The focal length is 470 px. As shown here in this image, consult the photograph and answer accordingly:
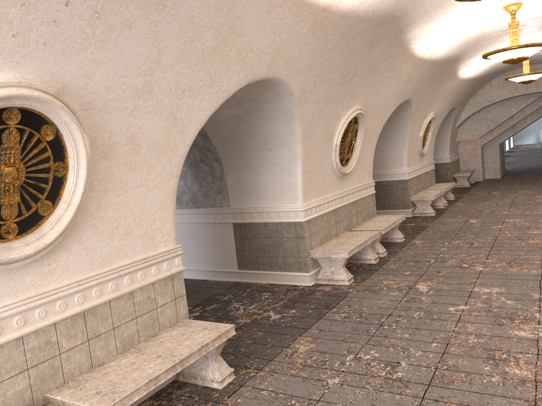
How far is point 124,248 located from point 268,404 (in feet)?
5.80

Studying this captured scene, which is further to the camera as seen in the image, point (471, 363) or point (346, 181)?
point (346, 181)

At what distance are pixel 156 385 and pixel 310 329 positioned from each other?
226 centimetres

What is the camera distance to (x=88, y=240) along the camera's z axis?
3677 millimetres

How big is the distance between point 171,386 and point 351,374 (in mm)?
1644

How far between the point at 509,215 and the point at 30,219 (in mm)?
10317

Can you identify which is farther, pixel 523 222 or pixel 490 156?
pixel 490 156

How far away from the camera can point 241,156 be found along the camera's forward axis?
282 inches

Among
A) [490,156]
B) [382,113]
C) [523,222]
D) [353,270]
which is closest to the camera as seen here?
[353,270]

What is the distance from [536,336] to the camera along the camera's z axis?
4.52 metres

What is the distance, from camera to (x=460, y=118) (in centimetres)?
1723

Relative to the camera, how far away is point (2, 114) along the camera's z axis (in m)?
2.86

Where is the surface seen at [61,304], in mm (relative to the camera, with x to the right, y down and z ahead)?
(-1549, 754, 3473)

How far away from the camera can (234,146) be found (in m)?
7.13

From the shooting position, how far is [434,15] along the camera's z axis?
707 centimetres

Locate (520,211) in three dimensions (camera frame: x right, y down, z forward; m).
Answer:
(5.93, 0.21, 11.16)

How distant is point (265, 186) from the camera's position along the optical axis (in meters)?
7.15

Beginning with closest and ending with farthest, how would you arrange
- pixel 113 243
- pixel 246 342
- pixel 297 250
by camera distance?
pixel 113 243
pixel 246 342
pixel 297 250

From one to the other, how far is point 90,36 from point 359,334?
3.82m

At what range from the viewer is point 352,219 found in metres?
8.58

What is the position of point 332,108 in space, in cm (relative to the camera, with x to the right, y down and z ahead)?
(92, -142, 707)

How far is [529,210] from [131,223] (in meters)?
10.2

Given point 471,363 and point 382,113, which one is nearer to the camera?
point 471,363
